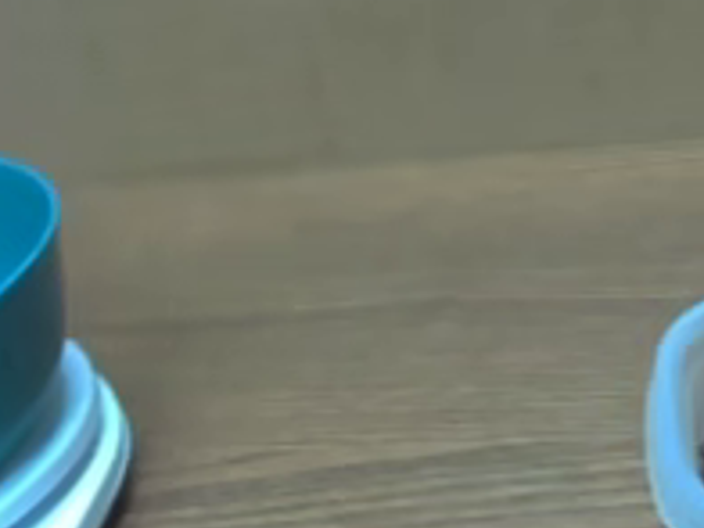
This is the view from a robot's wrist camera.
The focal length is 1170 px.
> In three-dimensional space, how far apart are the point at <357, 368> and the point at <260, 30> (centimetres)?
23.2 cm
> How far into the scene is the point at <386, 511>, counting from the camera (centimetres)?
39.5 cm
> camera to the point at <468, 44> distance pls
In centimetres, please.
60.8 cm
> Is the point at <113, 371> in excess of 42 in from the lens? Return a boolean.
False
